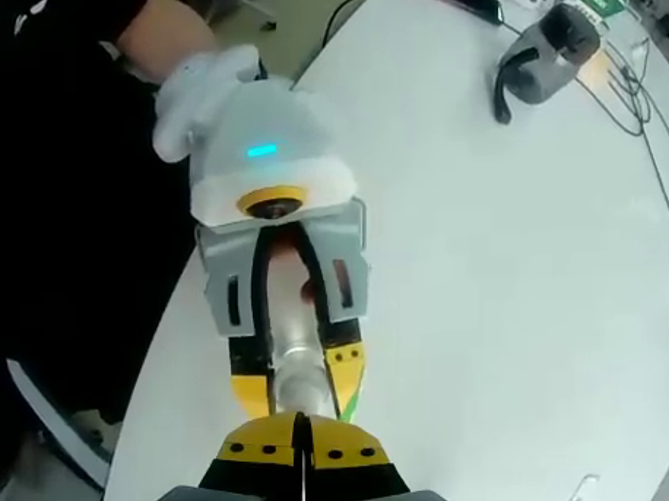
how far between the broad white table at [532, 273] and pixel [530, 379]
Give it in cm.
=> 10.6 centimetres or so.
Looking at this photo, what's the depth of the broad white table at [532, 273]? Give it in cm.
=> Roughly 26.1 centimetres.
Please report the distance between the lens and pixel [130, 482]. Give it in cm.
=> Around 18.7 centimetres.
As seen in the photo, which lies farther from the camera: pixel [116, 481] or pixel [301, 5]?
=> That would be pixel [301, 5].
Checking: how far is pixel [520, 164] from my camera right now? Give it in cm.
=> It's roughly 27.7 centimetres from the lens.
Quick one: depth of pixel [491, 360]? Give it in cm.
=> Estimated at 24.5 centimetres.
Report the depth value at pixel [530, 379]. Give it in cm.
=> It's about 24.8 centimetres away.
